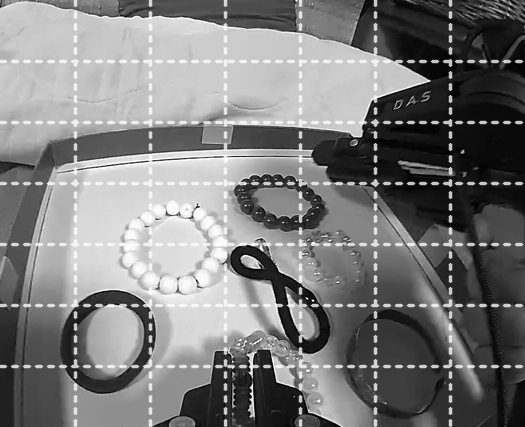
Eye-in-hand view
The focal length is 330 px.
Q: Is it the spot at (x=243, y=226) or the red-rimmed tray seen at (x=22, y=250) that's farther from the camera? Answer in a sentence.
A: The spot at (x=243, y=226) is further.
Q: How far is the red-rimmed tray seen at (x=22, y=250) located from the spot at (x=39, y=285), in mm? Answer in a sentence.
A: It's about 23 mm.
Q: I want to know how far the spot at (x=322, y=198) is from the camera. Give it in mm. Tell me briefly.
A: 252 mm, roughly.
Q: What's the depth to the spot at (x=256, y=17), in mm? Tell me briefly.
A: Estimated at 646 mm.
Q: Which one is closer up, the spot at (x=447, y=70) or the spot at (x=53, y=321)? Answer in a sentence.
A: The spot at (x=53, y=321) is the nearer one.
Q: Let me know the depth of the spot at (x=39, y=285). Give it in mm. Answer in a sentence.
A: It's about 143 mm away.
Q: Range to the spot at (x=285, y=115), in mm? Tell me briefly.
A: Roughly 304 mm.
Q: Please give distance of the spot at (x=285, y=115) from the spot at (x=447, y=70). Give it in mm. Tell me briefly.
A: Around 884 mm.
